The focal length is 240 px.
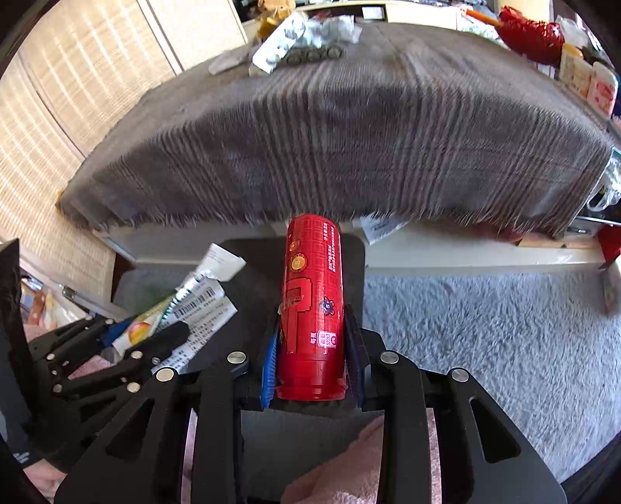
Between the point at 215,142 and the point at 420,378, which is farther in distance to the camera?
the point at 215,142

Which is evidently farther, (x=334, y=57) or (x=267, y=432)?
(x=267, y=432)

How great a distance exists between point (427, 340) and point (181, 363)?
40.5cm

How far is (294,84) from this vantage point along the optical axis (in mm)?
160

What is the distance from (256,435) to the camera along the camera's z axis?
1.172ft

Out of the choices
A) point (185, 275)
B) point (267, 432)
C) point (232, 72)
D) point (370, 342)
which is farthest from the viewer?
point (185, 275)

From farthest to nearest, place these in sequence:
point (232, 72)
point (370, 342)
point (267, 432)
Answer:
point (267, 432), point (232, 72), point (370, 342)

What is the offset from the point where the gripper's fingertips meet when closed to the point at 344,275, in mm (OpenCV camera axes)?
(34, -16, 111)

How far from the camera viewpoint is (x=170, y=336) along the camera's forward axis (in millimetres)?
130

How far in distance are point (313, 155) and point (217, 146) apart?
0.093 m

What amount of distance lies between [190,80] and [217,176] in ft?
0.983

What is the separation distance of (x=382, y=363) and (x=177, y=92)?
0.461m

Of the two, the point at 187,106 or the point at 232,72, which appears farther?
the point at 232,72

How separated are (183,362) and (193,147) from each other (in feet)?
0.647

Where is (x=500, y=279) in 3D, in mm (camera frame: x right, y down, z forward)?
(413, 53, 395)

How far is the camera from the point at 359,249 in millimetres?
250

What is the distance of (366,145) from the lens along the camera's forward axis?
0.185 m

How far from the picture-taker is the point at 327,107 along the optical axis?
6.22 inches

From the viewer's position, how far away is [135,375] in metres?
0.090

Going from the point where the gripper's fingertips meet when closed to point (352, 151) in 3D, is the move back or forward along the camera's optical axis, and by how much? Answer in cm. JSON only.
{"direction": "forward", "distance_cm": 6.4}

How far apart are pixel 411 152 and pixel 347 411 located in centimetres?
23.4

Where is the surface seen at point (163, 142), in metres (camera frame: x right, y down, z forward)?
(-0.153, -0.118, 0.196)

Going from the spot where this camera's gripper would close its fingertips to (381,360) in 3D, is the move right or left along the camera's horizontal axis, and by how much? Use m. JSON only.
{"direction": "right", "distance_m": 0.023}

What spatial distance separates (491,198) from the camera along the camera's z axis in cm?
20.8

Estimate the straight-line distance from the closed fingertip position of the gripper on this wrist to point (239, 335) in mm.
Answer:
141

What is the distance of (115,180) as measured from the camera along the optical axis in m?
0.245

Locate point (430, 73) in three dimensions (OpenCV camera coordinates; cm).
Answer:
(10.0, -15.2, 13.7)
